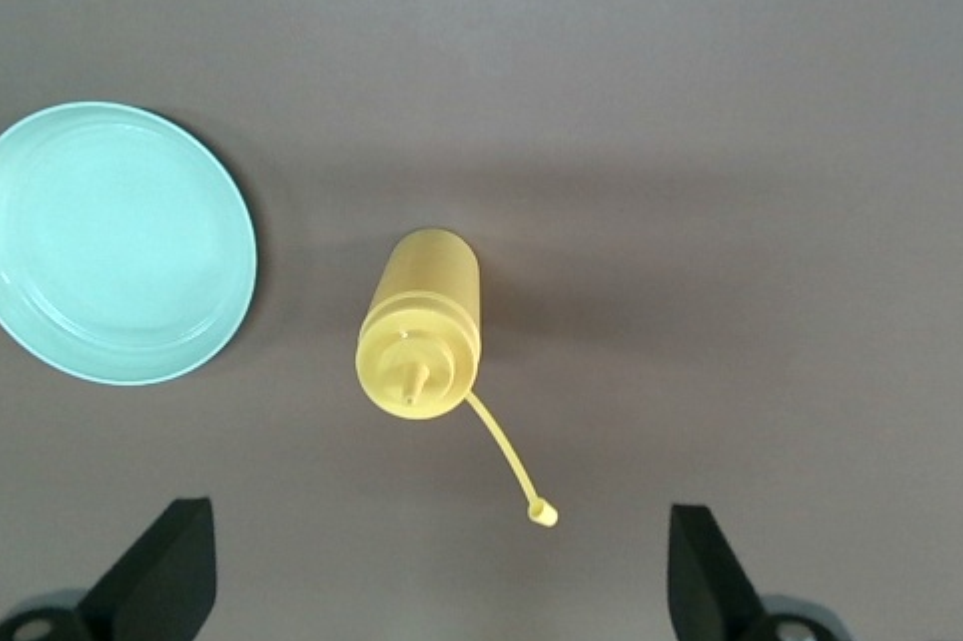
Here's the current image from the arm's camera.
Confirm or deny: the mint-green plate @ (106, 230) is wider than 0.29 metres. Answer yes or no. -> no
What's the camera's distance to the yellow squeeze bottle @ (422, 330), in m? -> 0.388
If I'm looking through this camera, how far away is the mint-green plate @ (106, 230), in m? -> 0.536
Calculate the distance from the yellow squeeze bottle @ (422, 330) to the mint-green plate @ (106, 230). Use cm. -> 28.3
